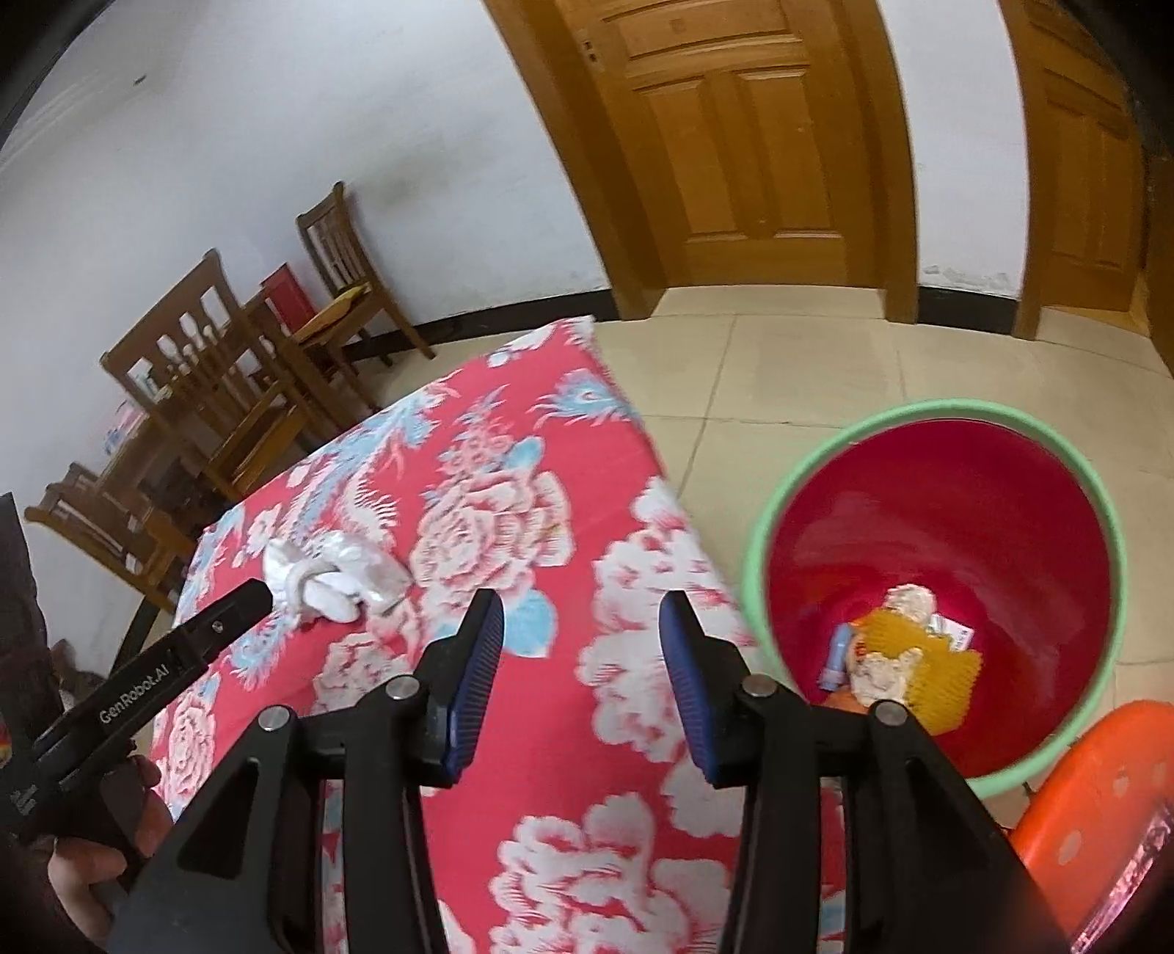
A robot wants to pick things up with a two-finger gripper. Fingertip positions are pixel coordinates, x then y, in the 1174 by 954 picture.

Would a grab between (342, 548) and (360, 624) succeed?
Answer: No

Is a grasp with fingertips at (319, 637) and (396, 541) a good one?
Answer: Yes

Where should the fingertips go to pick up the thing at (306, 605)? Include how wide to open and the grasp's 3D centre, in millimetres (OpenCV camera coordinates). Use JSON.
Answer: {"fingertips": [[326, 633], [373, 536]], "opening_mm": 78, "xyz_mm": [-156, 65, 269]}

